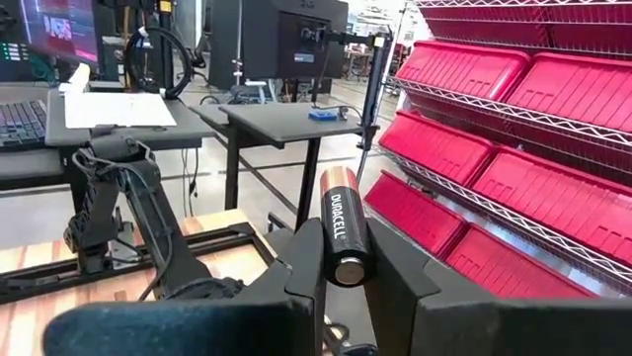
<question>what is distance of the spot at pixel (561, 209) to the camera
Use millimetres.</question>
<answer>It's roughly 1004 millimeters from the lens.</answer>
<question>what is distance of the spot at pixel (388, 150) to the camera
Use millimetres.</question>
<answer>It's roughly 1578 millimeters from the lens.</answer>
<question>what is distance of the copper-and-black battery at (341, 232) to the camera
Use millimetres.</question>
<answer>It's roughly 92 millimeters from the lens.</answer>
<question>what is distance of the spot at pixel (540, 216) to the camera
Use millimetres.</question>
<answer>It's roughly 1032 millimeters from the lens.</answer>
